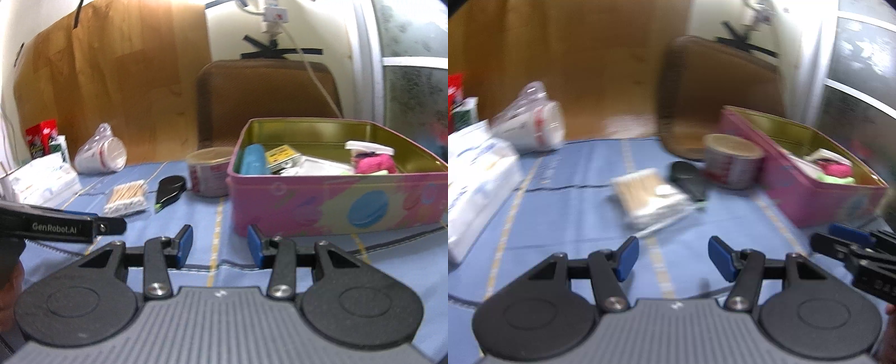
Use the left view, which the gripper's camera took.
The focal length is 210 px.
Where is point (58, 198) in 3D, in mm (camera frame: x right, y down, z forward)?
(-334, 45, 337)

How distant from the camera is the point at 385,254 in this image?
0.149m

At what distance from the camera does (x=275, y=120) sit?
45.0 centimetres

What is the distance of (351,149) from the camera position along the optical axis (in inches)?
10.86

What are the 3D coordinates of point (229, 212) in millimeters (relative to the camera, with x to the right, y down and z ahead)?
(14, 45, 264)

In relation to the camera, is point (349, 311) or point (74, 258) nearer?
point (349, 311)

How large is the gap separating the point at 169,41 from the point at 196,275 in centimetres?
54.2

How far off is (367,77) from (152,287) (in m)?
0.666

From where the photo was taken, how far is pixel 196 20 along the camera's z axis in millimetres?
431

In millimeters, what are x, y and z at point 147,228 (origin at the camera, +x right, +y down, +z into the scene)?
(-91, 66, 253)

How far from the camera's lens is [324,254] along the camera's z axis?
7.4cm

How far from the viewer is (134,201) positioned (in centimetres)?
28.3

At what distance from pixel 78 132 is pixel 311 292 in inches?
28.71

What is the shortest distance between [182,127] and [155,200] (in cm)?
30.0

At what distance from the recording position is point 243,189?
0.638 feet

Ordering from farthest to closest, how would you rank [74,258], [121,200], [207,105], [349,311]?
[207,105], [121,200], [74,258], [349,311]

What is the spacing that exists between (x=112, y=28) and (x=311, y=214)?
2.167ft

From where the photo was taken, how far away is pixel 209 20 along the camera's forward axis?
0.433 meters

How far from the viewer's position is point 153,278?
6.2 cm

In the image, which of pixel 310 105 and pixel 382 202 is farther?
pixel 310 105

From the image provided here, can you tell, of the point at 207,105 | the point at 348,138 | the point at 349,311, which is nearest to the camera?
the point at 349,311

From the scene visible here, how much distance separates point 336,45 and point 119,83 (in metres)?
0.638

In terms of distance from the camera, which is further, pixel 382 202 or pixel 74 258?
pixel 74 258
